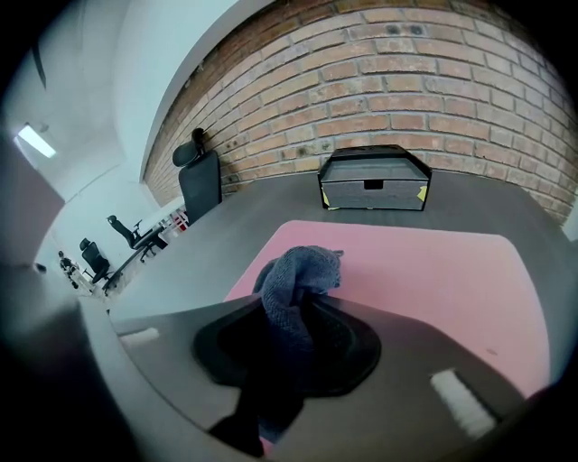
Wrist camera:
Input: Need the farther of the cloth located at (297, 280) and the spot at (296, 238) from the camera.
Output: spot at (296, 238)
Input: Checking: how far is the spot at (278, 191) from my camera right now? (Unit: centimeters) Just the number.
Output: 44.5
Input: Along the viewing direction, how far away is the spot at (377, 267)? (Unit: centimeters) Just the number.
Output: 14.8
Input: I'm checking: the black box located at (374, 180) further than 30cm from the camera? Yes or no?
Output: No.
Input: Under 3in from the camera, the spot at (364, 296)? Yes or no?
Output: No.
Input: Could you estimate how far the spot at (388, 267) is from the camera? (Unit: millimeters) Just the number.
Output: 141
